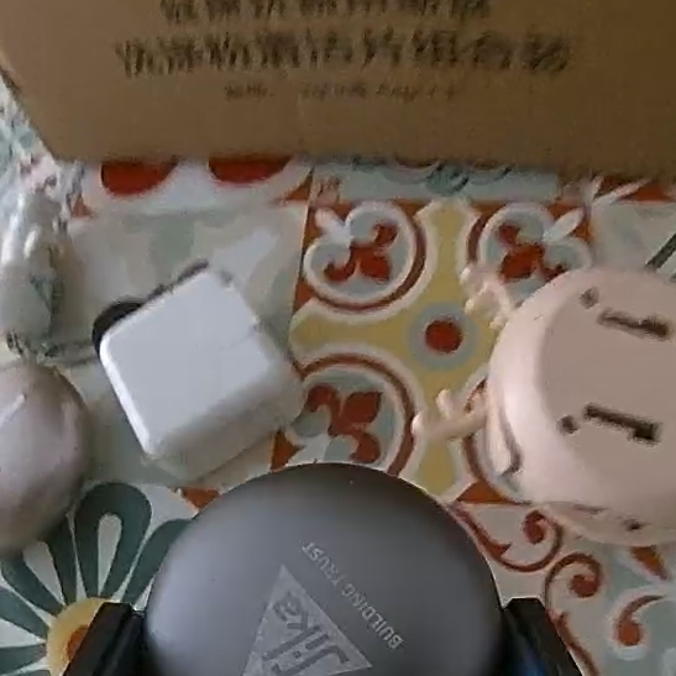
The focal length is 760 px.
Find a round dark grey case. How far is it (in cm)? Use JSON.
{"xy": [315, 635], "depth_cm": 9.8}
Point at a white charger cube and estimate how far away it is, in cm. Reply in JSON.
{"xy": [195, 378], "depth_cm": 19.4}
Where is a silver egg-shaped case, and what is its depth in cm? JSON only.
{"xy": [0, 457], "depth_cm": 19.6}
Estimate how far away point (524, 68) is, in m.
0.18
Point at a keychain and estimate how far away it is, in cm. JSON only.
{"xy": [25, 278], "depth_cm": 22.7}
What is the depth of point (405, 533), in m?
0.10
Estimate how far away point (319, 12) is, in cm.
17.9
